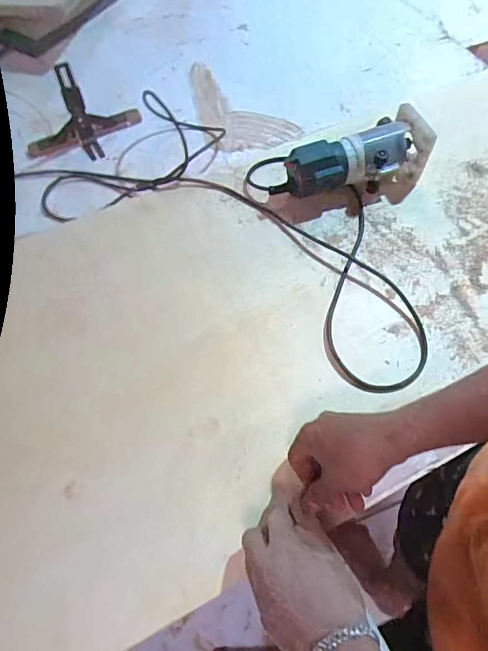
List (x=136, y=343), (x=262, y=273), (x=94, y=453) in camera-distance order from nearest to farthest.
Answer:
(x=94, y=453)
(x=136, y=343)
(x=262, y=273)

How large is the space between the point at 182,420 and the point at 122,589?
0.576 feet

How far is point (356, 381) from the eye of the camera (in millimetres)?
529

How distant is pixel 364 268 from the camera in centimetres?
59.5

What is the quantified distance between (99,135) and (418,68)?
61.3 centimetres

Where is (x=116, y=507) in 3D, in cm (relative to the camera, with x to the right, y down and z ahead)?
(-13.7, 19.6, 47.1)

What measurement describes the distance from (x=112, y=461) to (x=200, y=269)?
0.903 feet

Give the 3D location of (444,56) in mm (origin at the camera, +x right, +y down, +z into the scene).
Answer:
(394, -528, 858)

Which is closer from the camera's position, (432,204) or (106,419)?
(106,419)

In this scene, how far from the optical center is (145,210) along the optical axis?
653 millimetres

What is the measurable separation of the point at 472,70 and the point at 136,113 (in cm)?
63.1

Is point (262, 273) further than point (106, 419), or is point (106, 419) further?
point (262, 273)

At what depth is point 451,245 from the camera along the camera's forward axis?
626 millimetres

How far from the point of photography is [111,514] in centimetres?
46.6

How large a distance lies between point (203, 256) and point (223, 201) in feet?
0.339

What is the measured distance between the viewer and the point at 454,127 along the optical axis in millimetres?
762

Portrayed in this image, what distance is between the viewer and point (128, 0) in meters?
0.967

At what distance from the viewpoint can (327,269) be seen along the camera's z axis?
0.602m

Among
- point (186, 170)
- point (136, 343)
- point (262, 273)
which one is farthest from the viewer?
point (186, 170)

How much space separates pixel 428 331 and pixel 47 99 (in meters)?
0.739

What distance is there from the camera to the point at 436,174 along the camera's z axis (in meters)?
0.688

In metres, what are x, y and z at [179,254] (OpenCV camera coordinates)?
(-0.092, -0.101, 0.622)

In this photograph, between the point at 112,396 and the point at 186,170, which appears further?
the point at 186,170
